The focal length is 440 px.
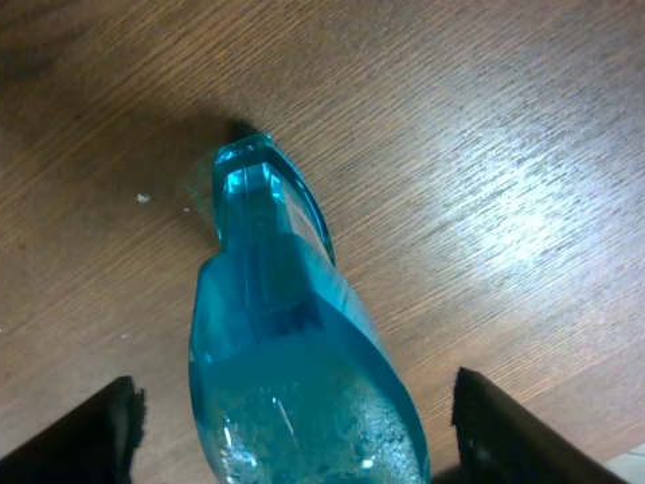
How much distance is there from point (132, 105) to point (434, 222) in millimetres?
141

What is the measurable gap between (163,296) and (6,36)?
121mm

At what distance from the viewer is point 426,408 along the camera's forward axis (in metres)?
0.261

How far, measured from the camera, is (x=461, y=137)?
0.193m

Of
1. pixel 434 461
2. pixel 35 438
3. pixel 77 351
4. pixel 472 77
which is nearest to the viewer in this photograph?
pixel 35 438

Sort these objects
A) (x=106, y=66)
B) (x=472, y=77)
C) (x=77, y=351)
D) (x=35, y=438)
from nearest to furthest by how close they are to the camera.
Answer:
(x=35, y=438) → (x=106, y=66) → (x=472, y=77) → (x=77, y=351)

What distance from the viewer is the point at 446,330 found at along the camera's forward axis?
23.8 centimetres

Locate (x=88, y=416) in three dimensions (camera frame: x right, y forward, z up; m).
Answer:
(-0.040, 0.070, -0.030)

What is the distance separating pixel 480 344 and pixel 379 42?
16.6cm

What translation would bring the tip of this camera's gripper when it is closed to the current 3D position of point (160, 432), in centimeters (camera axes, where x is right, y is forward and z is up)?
(-8.1, 14.2, -7.2)

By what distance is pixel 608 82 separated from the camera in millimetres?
194

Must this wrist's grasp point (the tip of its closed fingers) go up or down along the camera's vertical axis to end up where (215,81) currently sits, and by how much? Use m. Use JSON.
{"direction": "up", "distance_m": 0.097}

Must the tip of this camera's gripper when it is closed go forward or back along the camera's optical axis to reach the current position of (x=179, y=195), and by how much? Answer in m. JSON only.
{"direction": "forward", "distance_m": 0.087}

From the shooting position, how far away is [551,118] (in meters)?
0.197

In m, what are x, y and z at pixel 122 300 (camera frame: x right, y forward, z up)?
(-0.094, 0.198, -0.028)

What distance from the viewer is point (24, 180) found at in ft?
0.549

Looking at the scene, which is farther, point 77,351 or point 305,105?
point 77,351

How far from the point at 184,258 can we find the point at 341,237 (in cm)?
7.3

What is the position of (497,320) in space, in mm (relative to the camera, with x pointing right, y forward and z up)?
(92, 241, -42)

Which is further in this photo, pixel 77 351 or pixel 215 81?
pixel 77 351

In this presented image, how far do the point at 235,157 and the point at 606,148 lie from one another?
0.544 feet

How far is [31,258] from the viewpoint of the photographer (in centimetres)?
18.1

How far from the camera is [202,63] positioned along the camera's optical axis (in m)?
0.162

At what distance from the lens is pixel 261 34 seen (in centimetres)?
16.1

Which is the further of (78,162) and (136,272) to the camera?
(136,272)

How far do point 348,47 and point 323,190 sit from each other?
0.058 metres

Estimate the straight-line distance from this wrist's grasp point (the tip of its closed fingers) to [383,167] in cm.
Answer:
12.4
